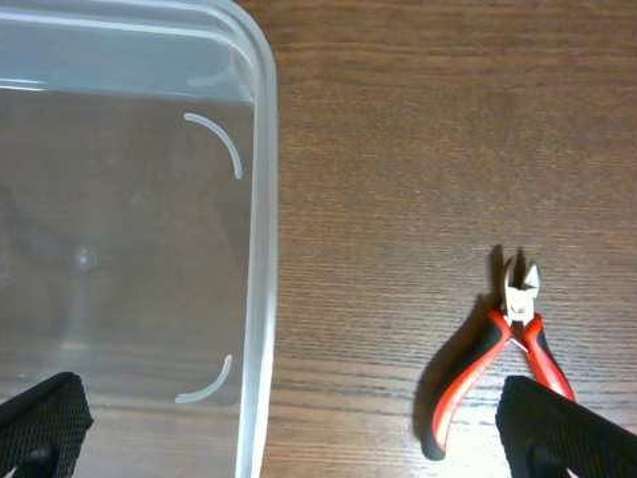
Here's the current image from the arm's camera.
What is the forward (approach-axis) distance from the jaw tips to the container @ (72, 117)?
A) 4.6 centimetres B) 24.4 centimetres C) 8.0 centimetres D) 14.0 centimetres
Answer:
D
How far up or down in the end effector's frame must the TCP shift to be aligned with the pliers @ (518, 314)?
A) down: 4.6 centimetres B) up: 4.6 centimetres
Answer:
A
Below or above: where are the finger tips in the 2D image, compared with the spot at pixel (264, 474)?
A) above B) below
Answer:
A
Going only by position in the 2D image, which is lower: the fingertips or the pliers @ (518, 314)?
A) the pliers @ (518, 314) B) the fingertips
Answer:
B
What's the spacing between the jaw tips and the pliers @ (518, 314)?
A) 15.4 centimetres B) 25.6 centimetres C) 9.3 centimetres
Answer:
A
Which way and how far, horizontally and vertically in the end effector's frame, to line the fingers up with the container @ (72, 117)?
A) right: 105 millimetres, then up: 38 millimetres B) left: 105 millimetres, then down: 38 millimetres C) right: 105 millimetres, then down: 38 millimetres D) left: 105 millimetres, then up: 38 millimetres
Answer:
D
